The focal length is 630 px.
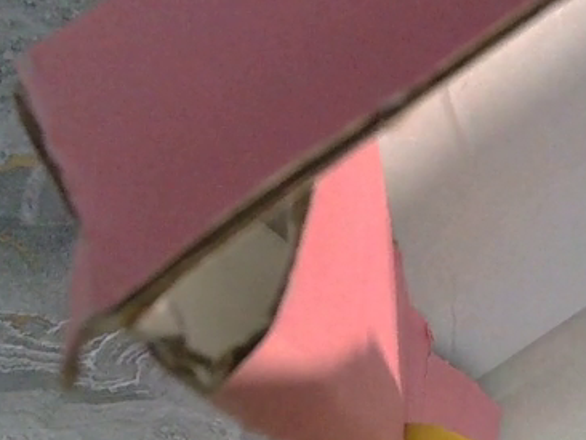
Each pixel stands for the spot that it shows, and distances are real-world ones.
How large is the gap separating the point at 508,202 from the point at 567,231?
0.061 feet

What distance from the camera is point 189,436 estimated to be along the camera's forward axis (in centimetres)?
14.6

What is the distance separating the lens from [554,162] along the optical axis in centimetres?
13.0

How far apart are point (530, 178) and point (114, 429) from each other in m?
0.107

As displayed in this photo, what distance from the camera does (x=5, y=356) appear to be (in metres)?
0.137

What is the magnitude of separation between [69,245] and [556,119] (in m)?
0.101

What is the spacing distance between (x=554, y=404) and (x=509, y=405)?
0.011 metres

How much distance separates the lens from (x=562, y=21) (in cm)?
11.5

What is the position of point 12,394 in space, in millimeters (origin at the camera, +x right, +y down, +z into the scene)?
(-58, 36, 140)

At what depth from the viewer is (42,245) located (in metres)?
0.129

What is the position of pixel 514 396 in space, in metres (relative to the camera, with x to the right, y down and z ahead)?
(0.055, 0.044, 0.150)

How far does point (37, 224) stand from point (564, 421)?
0.128m

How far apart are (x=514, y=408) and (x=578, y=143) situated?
0.068 metres

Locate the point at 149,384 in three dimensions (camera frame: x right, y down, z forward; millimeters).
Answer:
(-30, 36, 141)

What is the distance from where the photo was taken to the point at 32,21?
4.57 inches

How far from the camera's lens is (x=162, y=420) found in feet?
0.473

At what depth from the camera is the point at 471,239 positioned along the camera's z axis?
134 mm

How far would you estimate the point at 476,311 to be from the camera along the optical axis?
5.60 inches
